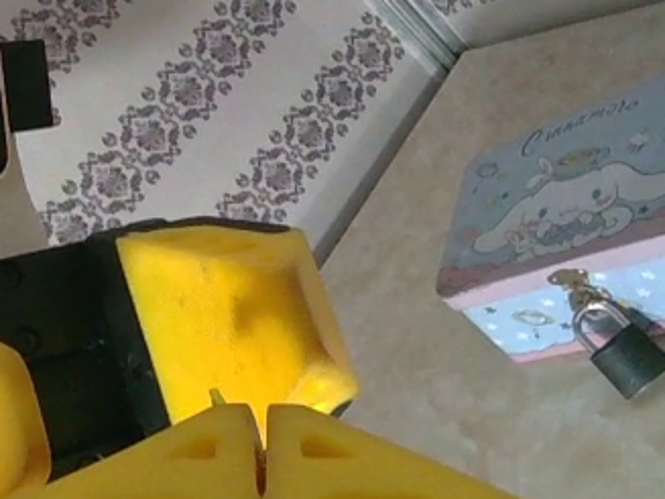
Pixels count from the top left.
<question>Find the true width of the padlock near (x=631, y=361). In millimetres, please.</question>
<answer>29 mm</answer>
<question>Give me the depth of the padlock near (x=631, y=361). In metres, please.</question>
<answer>0.420 m</answer>
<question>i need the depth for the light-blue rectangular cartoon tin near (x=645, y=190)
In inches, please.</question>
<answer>16.4 in</answer>
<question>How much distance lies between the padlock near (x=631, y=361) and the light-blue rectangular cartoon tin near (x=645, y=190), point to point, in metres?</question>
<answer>0.091 m</answer>
